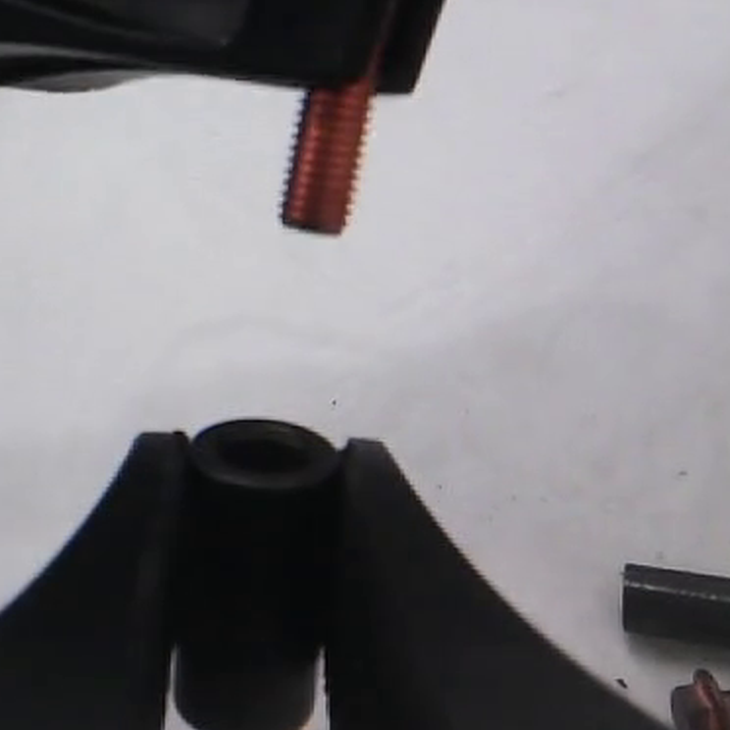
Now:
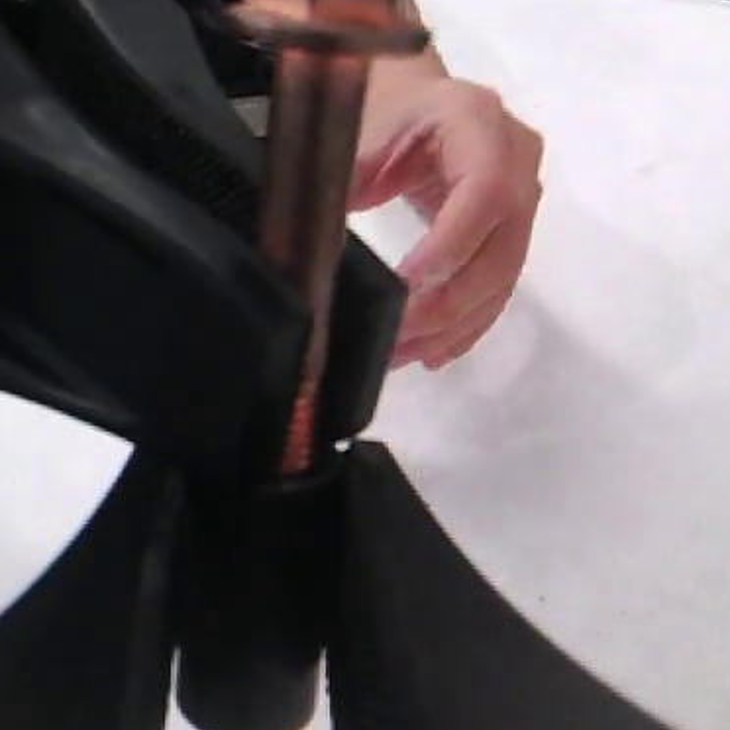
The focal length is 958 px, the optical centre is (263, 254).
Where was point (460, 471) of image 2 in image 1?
[368, 373]
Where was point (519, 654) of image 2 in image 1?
on the gripper
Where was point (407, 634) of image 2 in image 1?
on the gripper
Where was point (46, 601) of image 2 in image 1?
on the gripper
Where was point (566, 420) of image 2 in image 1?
[470, 325]
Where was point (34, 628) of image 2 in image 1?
on the gripper
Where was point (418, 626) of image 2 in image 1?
on the gripper
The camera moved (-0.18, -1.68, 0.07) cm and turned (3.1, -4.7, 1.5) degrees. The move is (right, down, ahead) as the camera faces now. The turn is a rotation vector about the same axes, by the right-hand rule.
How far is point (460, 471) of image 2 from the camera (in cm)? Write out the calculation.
Same point in image 1: (368, 373)
Lens distortion: small
Corrected for the turn = (368, 373) rotated by (-3.1, 4.7, -1.5) degrees = (454, 424)
Parallax in y = 424 − 471 = -47 px
Pixels from centre = 424 − 254 = 170 px
Depth = (focal length × move down − pixels from centre × move ahead) / parallax = (958 × (-1.68) − 170 × 0.07) / (-47) = (-1609.44 − 11.9) / (-47) = -1621.34 / (-47) = 34.5 cm
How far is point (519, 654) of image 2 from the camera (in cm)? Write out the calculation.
Same point in image 1: it moves with the camera, so can't triangulate
Depth ≈ 7.7 cm
